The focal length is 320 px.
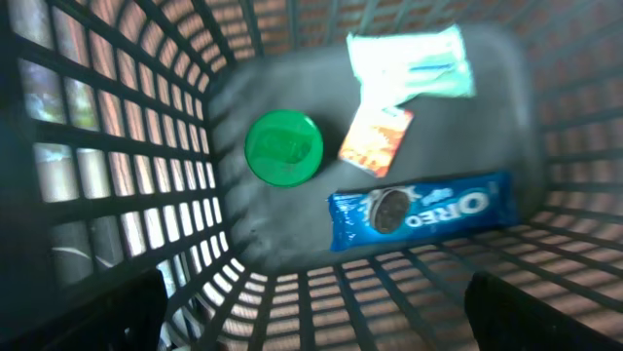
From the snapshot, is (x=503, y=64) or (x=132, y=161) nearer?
(x=132, y=161)

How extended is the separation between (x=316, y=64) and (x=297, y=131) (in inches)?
4.90

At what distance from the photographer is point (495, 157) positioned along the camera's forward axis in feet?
1.167

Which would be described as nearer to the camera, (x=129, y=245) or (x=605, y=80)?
(x=129, y=245)

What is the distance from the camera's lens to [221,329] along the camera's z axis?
0.719ft

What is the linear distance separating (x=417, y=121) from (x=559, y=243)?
17.8 centimetres

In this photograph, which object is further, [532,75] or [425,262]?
[532,75]

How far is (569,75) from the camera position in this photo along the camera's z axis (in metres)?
0.307

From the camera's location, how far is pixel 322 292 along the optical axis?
27.7 centimetres

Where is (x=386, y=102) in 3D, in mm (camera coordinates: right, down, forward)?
(80, -80, 345)

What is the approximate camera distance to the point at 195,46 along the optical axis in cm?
27.3

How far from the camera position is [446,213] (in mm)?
333

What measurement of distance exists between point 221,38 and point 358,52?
14.8 cm

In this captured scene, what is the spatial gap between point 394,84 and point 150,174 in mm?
263

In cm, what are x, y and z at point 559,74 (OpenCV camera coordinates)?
(24.9, -10.3, 31.8)

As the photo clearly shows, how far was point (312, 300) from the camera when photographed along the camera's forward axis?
263 millimetres

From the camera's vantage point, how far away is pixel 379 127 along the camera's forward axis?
33.0 centimetres

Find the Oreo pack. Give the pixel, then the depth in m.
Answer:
(419, 209), 0.332 m
